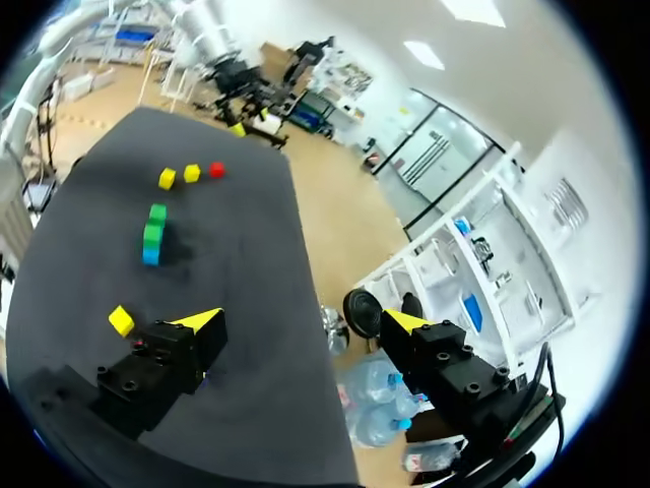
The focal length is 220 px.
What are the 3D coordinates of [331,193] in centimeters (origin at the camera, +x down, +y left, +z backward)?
(-53.9, -28.5, -270.7)

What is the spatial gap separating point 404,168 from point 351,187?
1.437 metres

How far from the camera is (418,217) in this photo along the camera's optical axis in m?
3.344

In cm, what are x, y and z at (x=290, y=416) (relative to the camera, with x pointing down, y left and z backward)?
(32.2, 3.3, -28.1)

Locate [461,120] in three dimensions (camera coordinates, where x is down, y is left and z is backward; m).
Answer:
(-2.064, -2.724, -2.702)

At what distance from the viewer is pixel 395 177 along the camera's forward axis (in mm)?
3934

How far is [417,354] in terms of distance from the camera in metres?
0.067

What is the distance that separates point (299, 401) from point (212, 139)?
79.2 cm

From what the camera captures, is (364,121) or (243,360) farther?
(364,121)

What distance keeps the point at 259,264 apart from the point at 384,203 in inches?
142.46

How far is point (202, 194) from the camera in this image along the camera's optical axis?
19.04 inches

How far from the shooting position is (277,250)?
0.523 m

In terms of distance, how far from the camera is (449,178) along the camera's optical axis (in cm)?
292.9

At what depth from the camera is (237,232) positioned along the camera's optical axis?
19.01 inches

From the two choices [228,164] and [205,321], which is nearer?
[205,321]

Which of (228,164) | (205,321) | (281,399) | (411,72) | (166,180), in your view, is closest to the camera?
(205,321)

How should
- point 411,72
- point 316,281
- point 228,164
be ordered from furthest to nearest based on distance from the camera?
point 411,72 > point 316,281 > point 228,164

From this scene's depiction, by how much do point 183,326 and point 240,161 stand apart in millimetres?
679

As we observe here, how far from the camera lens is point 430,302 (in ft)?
3.960

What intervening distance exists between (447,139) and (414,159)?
2.596 feet

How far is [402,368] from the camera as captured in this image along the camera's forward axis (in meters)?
0.076

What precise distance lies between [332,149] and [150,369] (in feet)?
14.053
